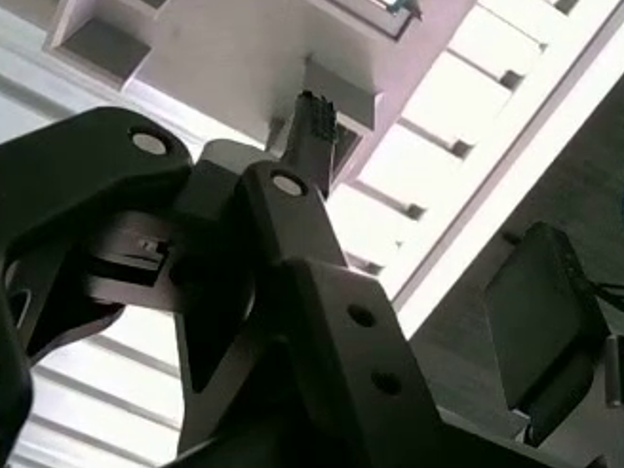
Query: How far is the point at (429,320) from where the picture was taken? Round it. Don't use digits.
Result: One hundred forty-eight centimetres
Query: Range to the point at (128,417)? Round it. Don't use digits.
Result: Forty-six centimetres
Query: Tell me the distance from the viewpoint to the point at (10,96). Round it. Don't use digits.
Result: Thirty-six centimetres
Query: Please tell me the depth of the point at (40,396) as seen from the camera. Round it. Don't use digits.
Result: Forty-six centimetres
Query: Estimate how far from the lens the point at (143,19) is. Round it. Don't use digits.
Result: Thirty-three centimetres
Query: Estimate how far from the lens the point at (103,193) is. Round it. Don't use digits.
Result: Ten centimetres
